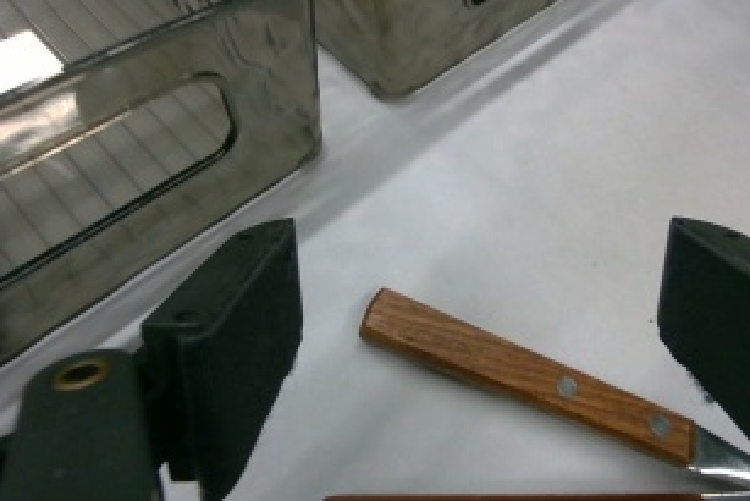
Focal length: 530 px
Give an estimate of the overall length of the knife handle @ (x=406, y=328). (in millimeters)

98 millimeters

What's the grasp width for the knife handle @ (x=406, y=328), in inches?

0.5 inches

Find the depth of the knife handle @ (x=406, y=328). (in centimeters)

15.5 centimeters

